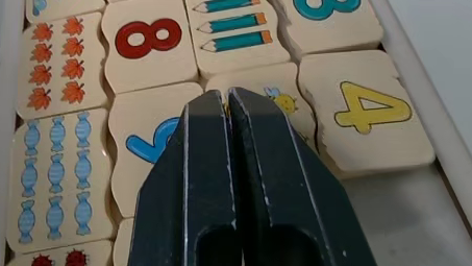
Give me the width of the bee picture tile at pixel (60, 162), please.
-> 2.8 cm
